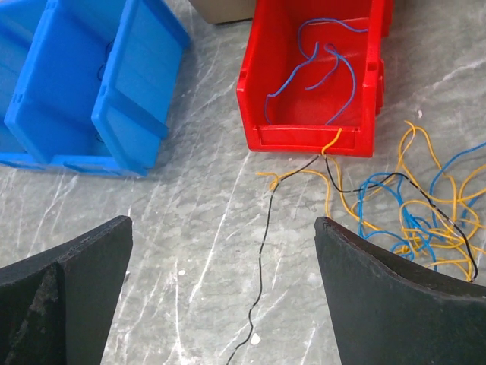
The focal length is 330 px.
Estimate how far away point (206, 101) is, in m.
0.420
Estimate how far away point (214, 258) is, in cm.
35.5
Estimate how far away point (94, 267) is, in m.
0.109
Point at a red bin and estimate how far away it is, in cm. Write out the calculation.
Position in the image: (298, 132)
Edges: (241, 71), (382, 78)
Span in pixels = √((382 − 241)² + (78 − 71)²) = 141 px
Real span ≈ 12.4 cm
Depth = focal length × real span / span in pixels = 330 × 12.4 / 141 = 29.0 cm
